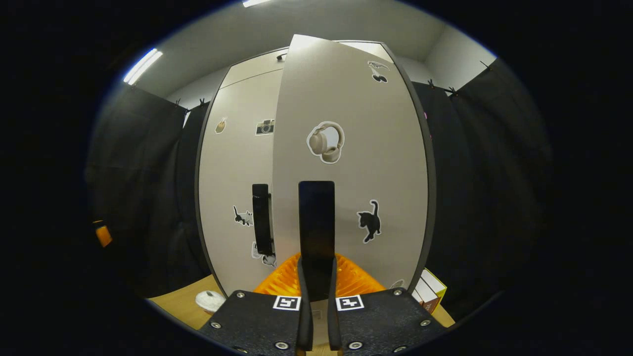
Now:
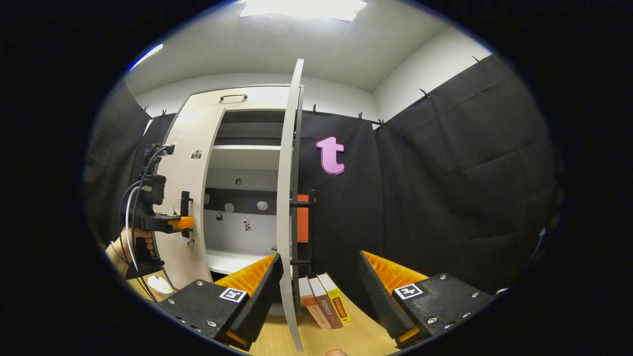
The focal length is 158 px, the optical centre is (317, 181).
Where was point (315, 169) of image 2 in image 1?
hidden
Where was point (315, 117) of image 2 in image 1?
hidden
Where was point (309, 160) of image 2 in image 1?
hidden
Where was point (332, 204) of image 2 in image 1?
hidden
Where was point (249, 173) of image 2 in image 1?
hidden
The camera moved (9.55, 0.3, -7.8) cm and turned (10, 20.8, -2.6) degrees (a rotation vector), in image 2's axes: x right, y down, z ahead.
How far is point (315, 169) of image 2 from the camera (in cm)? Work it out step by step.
Match in image 1: hidden, so can't triangulate
Depth by eye ≈ 86.2 cm
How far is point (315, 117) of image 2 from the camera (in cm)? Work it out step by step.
Match in image 1: hidden, so can't triangulate
Depth by eye ≈ 97.4 cm
